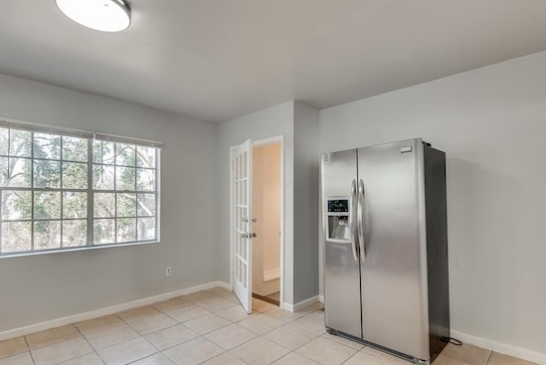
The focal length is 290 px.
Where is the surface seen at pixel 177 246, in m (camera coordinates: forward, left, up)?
(3.94, 1.32, -0.88)

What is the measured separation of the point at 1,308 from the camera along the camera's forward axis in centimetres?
258

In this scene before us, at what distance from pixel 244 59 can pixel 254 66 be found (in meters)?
0.15

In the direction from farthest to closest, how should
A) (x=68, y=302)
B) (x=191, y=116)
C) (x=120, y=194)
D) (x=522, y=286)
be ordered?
(x=191, y=116) > (x=120, y=194) > (x=68, y=302) > (x=522, y=286)

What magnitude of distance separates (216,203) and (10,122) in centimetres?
255

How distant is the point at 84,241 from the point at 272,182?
107 inches

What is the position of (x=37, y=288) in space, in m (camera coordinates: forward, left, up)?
(2.78, 2.34, -1.06)

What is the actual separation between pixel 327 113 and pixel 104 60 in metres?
2.50

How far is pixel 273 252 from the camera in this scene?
484cm

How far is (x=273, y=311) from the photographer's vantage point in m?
3.37

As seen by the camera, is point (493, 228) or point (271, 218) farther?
point (271, 218)

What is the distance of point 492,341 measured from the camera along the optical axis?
2.52 metres

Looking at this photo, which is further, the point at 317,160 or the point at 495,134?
the point at 317,160

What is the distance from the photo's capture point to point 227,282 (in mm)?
4273

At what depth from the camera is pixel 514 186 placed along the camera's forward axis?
250 cm

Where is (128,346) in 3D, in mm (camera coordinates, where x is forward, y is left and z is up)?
(2503, 1292, -1468)

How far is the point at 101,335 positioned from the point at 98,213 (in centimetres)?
132

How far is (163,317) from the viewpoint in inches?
124

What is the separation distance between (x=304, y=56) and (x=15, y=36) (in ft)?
7.07

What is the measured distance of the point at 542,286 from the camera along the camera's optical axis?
7.68ft

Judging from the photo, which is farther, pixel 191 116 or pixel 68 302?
pixel 191 116

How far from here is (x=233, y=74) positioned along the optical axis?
278 centimetres

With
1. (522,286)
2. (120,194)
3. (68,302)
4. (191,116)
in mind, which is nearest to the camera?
(522,286)
